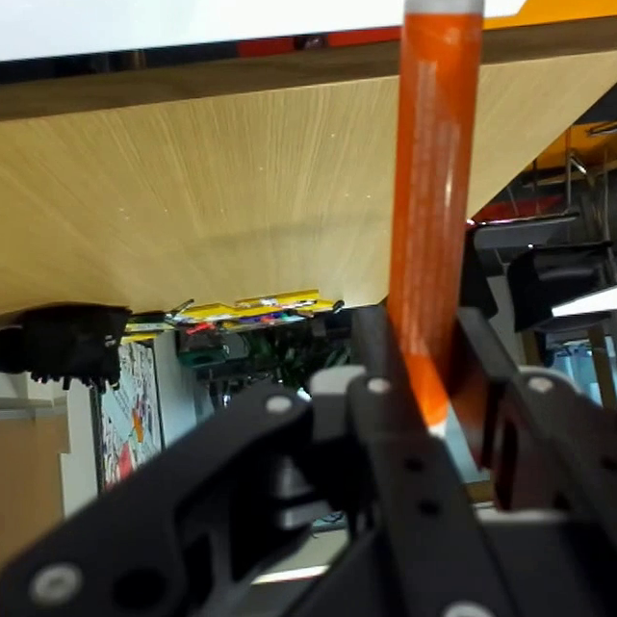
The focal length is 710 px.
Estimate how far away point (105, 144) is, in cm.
59.6
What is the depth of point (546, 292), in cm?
382.4
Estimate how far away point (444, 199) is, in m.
0.144
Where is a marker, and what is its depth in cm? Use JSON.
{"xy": [437, 162], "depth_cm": 14.1}
